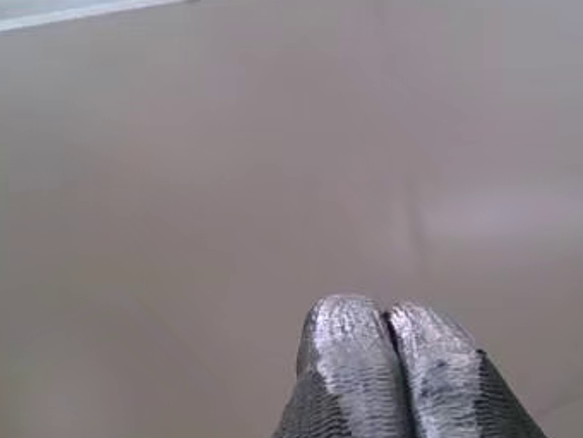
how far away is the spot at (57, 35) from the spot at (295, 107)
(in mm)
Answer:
Estimated: 92 mm.
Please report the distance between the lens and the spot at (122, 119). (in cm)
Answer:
The depth is 26.3 cm.
